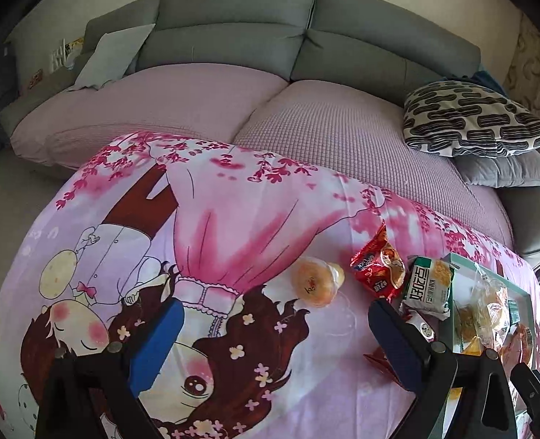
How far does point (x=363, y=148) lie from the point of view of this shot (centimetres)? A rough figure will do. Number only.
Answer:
37
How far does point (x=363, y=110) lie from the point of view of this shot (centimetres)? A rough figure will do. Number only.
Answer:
49
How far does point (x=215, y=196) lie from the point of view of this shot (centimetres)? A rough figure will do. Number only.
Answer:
26
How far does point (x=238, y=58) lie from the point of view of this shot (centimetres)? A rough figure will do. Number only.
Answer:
70
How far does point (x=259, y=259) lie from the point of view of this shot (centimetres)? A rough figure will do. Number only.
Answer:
22
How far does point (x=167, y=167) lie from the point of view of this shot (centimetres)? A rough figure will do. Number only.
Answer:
28
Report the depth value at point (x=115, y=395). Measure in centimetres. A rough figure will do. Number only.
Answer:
4
